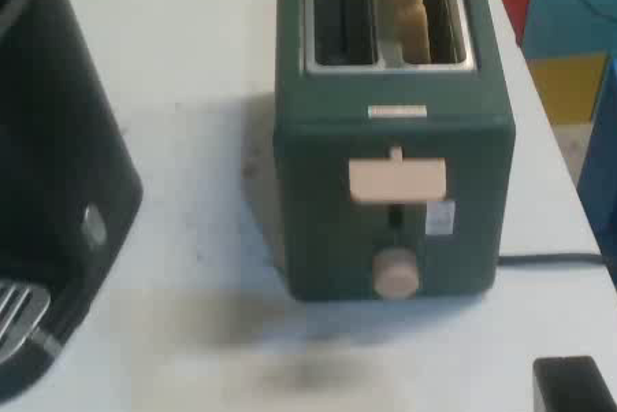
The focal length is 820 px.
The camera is 0.455 meters above the table.
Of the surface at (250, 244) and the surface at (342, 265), the surface at (342, 265) is higher.
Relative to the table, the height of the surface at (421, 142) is 0.153 meters.
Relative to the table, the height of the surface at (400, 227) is 0.083 meters.
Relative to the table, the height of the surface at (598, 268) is 0.000 meters.
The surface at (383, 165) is 0.148 meters above the table.
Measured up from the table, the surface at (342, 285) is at 0.026 meters.
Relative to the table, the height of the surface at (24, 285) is 0.027 meters.
